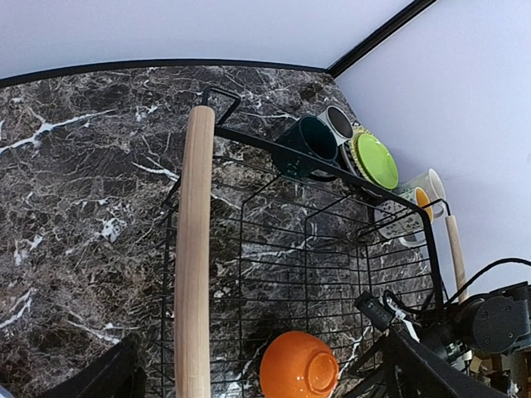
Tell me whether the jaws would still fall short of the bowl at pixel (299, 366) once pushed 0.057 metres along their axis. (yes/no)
Yes.
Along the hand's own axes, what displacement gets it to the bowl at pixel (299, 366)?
0.046 metres right, 0.212 metres down, 0.127 metres forward.
